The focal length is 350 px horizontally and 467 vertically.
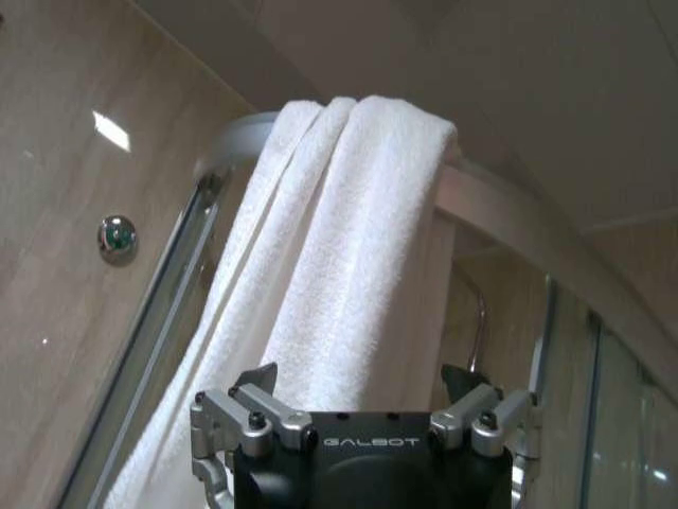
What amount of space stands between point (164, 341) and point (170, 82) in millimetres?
727

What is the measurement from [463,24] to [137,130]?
87.8 cm

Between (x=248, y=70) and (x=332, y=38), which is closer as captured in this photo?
(x=332, y=38)

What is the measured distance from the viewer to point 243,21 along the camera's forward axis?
92.3 cm

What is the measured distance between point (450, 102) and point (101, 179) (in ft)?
3.027

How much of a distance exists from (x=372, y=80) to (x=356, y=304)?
677 mm

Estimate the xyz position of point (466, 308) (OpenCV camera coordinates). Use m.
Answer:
(0.416, 0.127, 1.164)

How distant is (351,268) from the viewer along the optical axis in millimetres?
332

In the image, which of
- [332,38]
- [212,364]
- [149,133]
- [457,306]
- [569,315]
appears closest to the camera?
[212,364]

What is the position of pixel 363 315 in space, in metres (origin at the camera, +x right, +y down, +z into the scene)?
(0.019, 0.039, 0.311)

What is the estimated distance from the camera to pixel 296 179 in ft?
1.219

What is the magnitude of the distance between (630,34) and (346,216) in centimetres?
60.5

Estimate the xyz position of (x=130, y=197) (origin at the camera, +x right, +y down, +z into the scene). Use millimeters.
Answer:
(-589, -124, 954)

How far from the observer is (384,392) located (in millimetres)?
311

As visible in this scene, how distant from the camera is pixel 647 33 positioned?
0.586 meters

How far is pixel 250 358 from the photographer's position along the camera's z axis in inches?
12.93

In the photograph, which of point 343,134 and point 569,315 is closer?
point 343,134

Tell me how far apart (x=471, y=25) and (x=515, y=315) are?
61.4cm

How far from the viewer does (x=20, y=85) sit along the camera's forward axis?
0.868 m

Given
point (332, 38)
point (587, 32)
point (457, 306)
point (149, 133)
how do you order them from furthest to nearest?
point (457, 306) → point (149, 133) → point (332, 38) → point (587, 32)

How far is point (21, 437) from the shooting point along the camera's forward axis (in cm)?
80.3

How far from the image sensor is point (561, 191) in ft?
2.825
